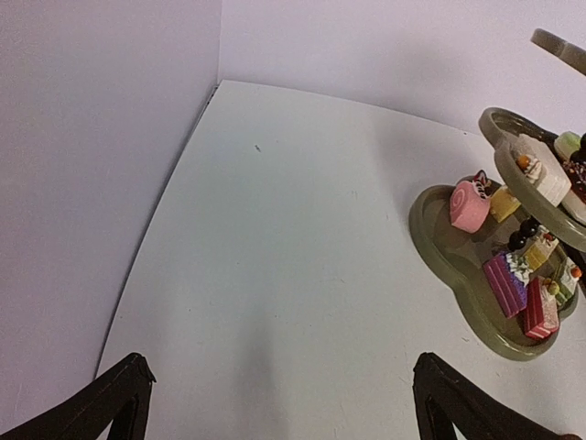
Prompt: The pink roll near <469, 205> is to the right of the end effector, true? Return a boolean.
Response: True

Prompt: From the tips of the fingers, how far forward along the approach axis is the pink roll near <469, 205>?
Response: 23.6 centimeters from the fingertips.

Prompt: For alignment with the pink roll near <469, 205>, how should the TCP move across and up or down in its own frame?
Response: The gripper should go 21.7 centimeters right and 4.1 centimeters down.

